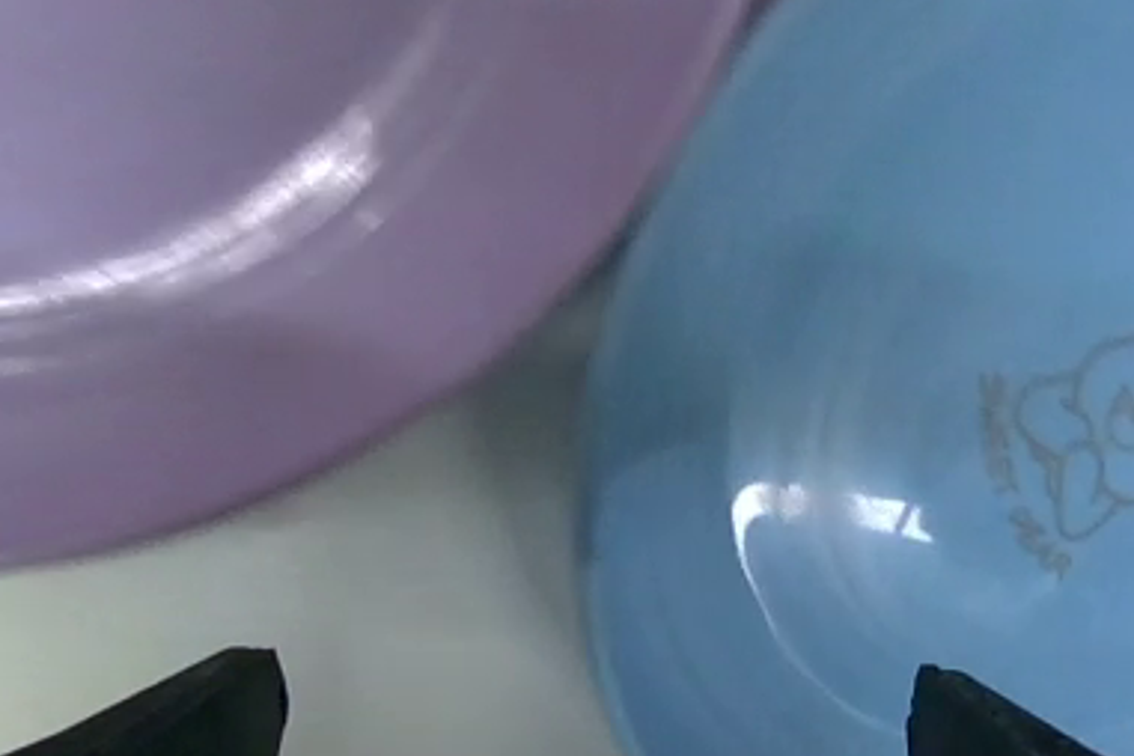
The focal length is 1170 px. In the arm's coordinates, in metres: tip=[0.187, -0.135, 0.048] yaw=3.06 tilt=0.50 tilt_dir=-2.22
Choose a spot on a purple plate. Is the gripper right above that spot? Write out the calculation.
Purple plate: at (135, 159)
Going straight down, the gripper lands at: (525, 548)
Offset right in the picture ≈ -0.046 m
Offset up in the picture ≈ 0.061 m
Picture right, in the arm's axes = (cos(yaw), sin(yaw)) = (cos(3.06), sin(3.06)) = (-0.997, 0.082)
Picture up, in the arm's axes = (-sin(yaw), cos(yaw)) = (-0.082, -0.997)
Move = offset right × picture right + offset up × picture up = -0.046 × (-0.997, 0.082) + 0.061 × (-0.082, -0.997) = (0.041, -0.065) m
New position = tip + move = (0.187, -0.135) + (0.041, -0.065) = (0.228, -0.200) m
Distance to move = √(0.041² + (-0.065)²) = 0.077 m
Lined up (within 0.02 m)? 0.077 ≥ 0.02, so no
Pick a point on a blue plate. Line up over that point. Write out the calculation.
Blue plate: at (1093, 328)
Going straight down, the gripper lands at: (525, 548)
Offset right in the picture ≈ 0.095 m
Offset up in the picture ≈ 0.029 m
Picture right, in the arm's axes = (cos(yaw), sin(yaw)) = (cos(3.06), sin(3.06)) = (-0.997, 0.082)
Picture up, in the arm's axes = (-sin(yaw), cos(yaw)) = (-0.082, -0.997)
Move = offset right × picture right + offset up × picture up = 0.095 × (-0.997, 0.082) + 0.029 × (-0.082, -0.997) = (-0.097, -0.021) m
New position = tip + move = (0.187, -0.135) + (-0.097, -0.021) = (0.090, -0.156) m
Distance to move = √((-0.097)² + (-0.021)²) = 0.099 m
Lined up before moving (within 0.02 m)? 0.099 ≥ 0.02, so no
